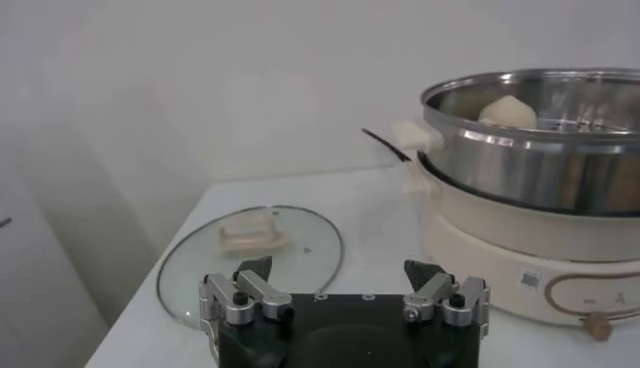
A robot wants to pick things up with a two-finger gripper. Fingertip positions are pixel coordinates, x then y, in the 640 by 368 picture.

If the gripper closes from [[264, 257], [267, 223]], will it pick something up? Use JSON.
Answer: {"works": true}

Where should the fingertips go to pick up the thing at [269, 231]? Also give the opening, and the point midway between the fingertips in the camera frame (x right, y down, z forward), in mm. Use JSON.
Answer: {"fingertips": [[267, 253], [279, 227]], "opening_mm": 64, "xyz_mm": [-74, 84, 510]}

